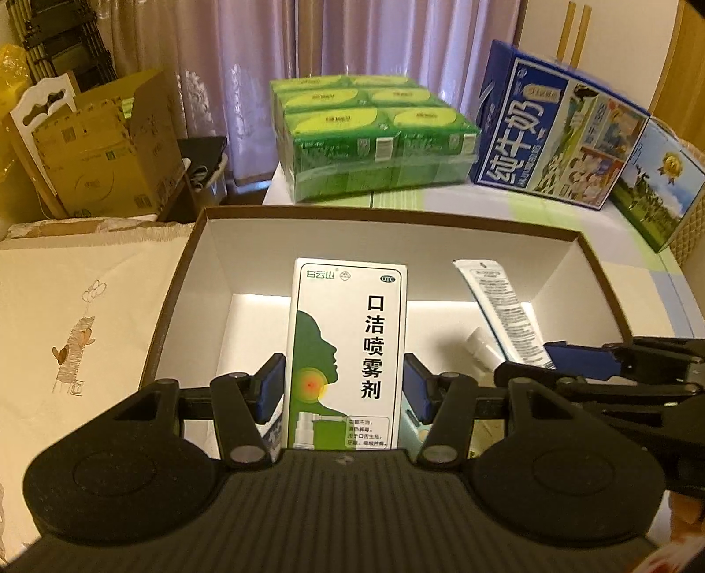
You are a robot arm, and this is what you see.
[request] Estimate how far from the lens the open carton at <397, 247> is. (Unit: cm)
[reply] 27.2 centimeters
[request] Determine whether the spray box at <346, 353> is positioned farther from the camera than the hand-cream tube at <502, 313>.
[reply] No
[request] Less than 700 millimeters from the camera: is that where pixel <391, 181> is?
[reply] Yes
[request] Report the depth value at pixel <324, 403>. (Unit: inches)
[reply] 5.4 inches
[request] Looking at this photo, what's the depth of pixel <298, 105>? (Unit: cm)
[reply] 40.3 centimeters
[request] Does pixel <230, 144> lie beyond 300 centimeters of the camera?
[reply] No
